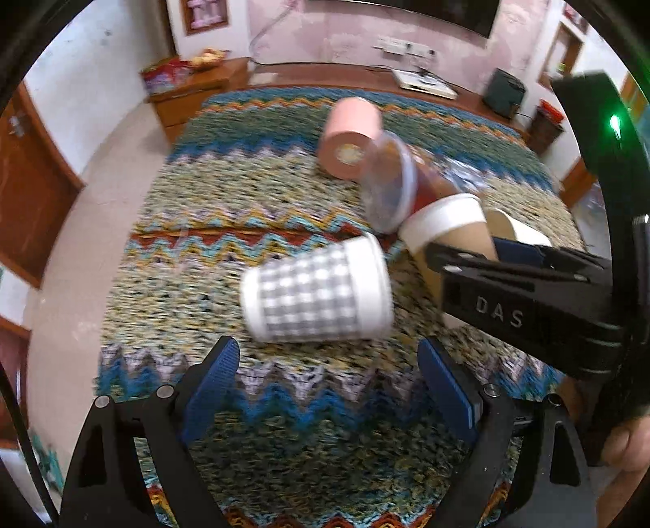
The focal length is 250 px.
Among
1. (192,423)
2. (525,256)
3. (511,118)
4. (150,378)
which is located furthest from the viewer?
(511,118)

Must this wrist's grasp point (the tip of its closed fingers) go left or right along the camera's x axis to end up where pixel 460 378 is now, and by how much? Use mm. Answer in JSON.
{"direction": "right", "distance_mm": 49}

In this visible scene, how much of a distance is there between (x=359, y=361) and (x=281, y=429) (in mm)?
79

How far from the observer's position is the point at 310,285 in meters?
0.14

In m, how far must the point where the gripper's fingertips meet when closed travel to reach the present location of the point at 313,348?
0.06

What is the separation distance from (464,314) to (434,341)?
0.073 feet

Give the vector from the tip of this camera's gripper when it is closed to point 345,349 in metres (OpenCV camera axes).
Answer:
(0.015, 0.025, 0.053)

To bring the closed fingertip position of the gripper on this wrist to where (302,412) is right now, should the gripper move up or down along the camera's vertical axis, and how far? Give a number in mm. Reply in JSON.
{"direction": "down", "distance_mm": 69}

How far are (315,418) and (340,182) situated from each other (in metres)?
0.23

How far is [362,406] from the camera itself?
0.17 m

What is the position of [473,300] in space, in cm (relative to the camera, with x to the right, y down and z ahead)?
(5.5, 1.1, 8.1)

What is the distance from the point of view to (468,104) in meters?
1.01

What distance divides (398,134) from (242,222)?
247 mm

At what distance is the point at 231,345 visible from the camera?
0.11 metres

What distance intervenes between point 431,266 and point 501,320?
3.31 inches

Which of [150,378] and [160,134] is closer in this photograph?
[150,378]

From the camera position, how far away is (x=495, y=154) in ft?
1.02

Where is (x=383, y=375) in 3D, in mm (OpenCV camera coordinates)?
(44, 80, 176)

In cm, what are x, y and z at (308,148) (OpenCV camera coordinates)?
(-2.1, -15.1, 28.0)

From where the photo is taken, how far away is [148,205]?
240mm

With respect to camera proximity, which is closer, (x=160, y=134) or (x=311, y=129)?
(x=311, y=129)

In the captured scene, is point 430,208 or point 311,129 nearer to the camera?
point 430,208

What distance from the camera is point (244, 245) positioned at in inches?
8.63

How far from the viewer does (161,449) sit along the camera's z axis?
4.5 centimetres

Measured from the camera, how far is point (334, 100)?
342 mm

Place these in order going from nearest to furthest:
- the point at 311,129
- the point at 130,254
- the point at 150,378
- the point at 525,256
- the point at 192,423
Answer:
1. the point at 192,423
2. the point at 525,256
3. the point at 150,378
4. the point at 130,254
5. the point at 311,129

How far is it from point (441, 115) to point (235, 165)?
1.194 feet
